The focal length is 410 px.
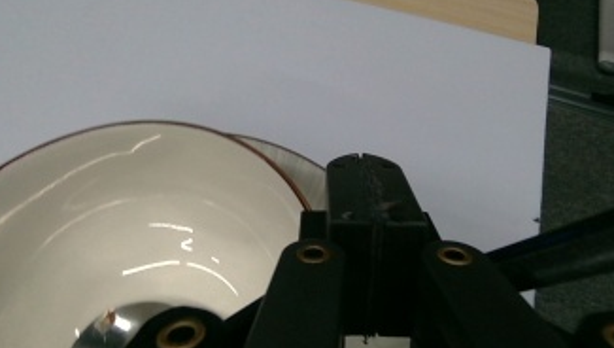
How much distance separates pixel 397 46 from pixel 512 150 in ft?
0.311

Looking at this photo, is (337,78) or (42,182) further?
(337,78)

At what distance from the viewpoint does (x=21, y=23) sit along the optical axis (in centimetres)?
26.7

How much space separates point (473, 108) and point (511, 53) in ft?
0.188

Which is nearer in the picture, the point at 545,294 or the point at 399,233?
the point at 399,233

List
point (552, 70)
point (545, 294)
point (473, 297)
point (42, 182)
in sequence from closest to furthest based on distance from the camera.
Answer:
point (473, 297), point (42, 182), point (545, 294), point (552, 70)

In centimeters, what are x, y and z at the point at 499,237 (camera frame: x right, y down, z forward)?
(9.1, 3.0, 19.2)

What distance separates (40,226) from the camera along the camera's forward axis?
13.5 cm

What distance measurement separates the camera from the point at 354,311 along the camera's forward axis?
8.1cm

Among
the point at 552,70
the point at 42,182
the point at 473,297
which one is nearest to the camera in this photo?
the point at 473,297

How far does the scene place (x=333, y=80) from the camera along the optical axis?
0.240 metres

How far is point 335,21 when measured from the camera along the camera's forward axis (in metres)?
0.267

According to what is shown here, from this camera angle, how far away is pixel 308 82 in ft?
0.787

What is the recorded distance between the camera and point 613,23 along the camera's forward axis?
1.243 metres

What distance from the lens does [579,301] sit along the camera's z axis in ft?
2.779

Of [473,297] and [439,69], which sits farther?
[439,69]

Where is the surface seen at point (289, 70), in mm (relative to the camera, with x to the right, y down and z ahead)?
(-10, -62, 245)

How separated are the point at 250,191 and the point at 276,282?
0.242 feet

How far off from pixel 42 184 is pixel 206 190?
50 millimetres

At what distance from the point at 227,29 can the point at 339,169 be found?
0.629 feet

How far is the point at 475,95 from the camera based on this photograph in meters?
0.235

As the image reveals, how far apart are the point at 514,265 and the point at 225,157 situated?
0.091 m

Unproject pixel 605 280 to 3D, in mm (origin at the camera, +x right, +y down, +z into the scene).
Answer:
(641, 229, 867)
